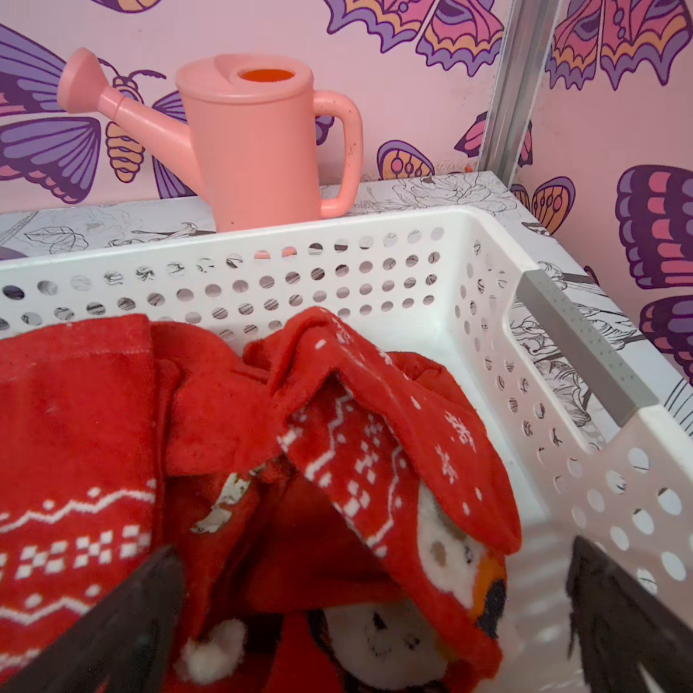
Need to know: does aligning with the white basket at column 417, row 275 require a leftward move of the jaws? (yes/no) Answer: No.
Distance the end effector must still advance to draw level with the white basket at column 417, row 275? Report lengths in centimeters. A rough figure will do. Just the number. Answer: 19
